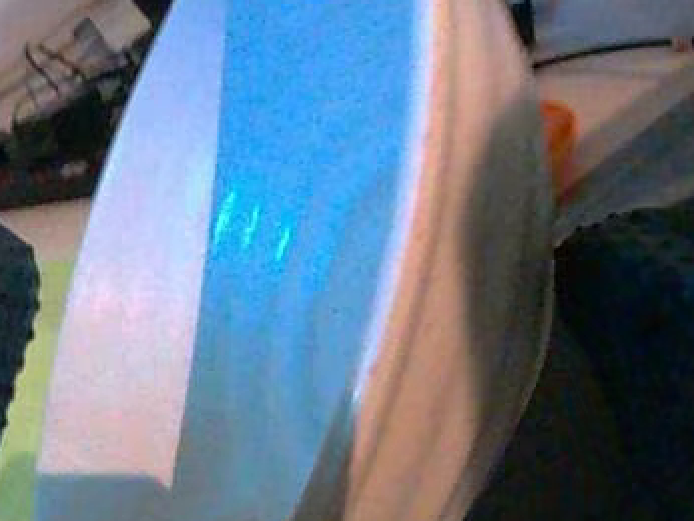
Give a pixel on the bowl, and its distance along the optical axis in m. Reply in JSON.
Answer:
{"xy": [292, 256], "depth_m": 0.221}

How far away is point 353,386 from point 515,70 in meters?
0.044

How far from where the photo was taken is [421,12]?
0.270 feet

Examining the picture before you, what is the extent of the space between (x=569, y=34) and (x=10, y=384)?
0.509 m

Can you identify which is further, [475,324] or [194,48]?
[194,48]

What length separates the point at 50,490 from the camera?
0.676ft

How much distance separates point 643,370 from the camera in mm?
87

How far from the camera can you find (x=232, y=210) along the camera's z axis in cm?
22.9

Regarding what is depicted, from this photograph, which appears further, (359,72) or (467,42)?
(359,72)

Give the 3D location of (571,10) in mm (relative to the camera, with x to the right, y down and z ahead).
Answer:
(146, -164, 526)

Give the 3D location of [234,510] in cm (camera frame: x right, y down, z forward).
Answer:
(-2.8, 6.1, 20.2)

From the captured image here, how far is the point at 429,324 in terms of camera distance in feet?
0.272

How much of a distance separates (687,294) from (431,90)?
32 millimetres

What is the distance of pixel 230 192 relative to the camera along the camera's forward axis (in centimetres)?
22.8

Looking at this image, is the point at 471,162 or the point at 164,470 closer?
the point at 471,162

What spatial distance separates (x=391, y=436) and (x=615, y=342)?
0.027 meters

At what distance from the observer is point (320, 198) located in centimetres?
21.4

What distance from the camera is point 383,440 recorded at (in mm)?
80
